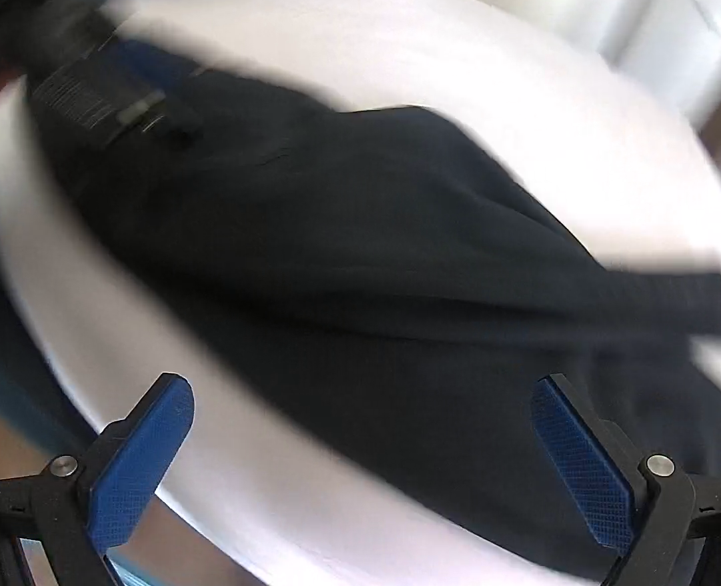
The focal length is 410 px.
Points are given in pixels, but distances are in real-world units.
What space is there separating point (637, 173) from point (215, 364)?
0.635 meters

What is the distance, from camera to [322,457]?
0.630 feet

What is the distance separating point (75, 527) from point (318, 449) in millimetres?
153

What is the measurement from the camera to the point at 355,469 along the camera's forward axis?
0.191 metres

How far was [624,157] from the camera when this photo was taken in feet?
1.795

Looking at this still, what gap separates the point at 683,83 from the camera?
6.944 ft

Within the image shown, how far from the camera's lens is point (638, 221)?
43.2 centimetres

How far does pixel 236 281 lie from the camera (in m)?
0.220

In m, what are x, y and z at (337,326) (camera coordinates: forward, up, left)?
(0.229, -0.019, 0.013)

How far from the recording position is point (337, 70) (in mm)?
498

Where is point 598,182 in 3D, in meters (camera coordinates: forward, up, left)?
(0.466, 0.141, -0.314)

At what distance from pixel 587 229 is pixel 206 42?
56.1 cm

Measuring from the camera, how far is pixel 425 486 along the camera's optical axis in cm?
19.0

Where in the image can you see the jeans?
(374, 264)
